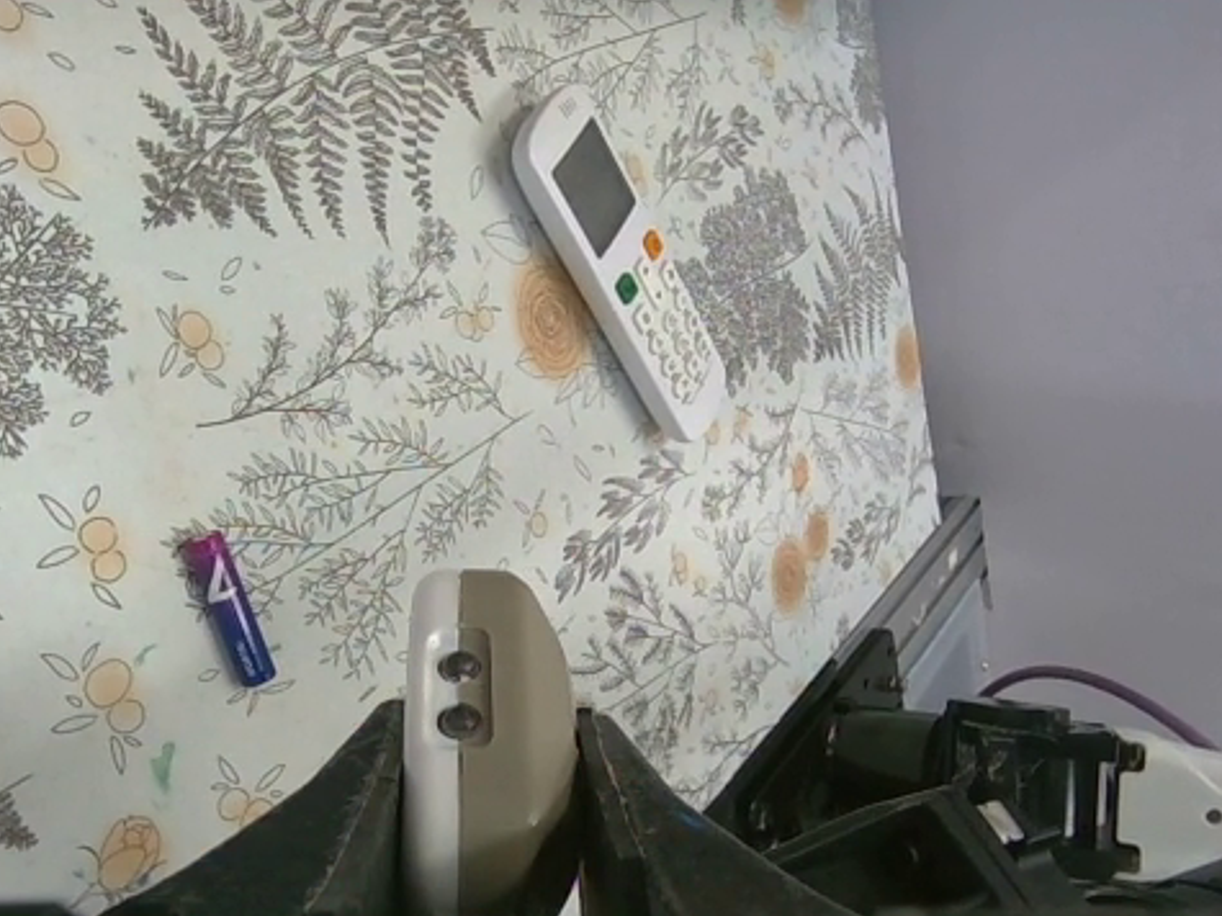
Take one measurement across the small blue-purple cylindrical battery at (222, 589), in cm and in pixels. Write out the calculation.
Real span ≈ 4.2 cm
Opposite edges: (200, 538), (262, 682)
Span in the image = sqrt((262 - 200)^2 + (682 - 538)^2) = 157 px
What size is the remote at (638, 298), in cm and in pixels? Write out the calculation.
Real span ≈ 14.4 cm
Opposite edges: (537, 107), (707, 428)
Span in the image = sqrt((707 - 537)^2 + (428 - 107)^2) = 363 px
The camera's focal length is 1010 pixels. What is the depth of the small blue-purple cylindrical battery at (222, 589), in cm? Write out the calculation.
Distance from the camera = focal length * real span / span in the image = 1010 * 4.2 / 157 = 27.0 cm
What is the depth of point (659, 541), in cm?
43.6
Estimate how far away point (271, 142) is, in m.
0.281
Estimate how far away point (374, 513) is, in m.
0.313
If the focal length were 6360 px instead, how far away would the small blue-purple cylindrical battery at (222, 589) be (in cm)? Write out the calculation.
Distance from the camera = focal length * real span / span in the image = 6360 * 4.2 / 157 = 170.1 cm
